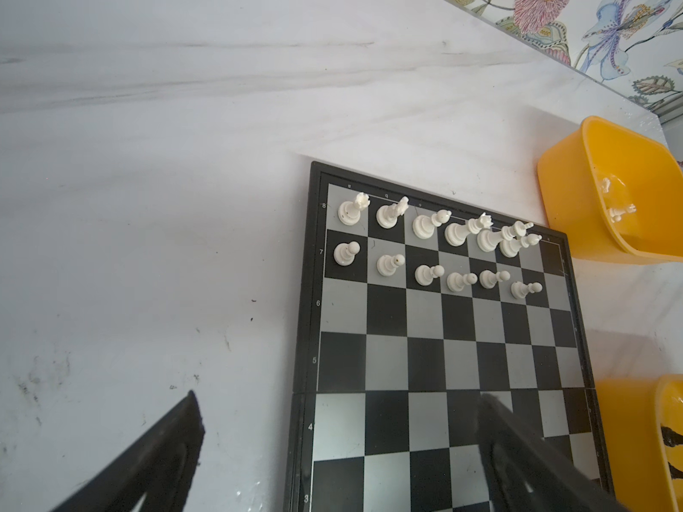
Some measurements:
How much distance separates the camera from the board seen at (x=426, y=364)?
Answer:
22.8 cm
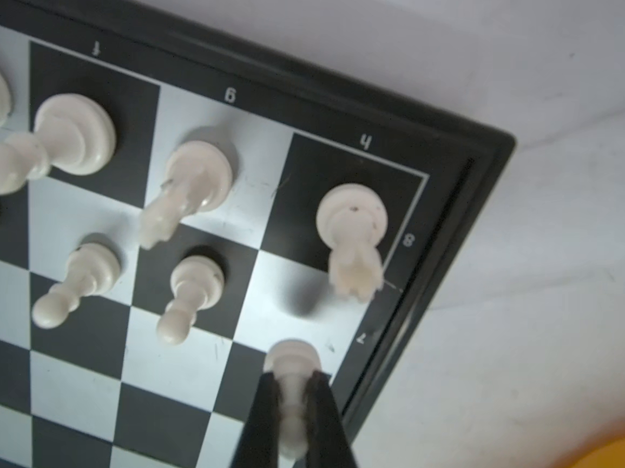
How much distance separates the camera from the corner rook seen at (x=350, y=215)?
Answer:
8.9 cm
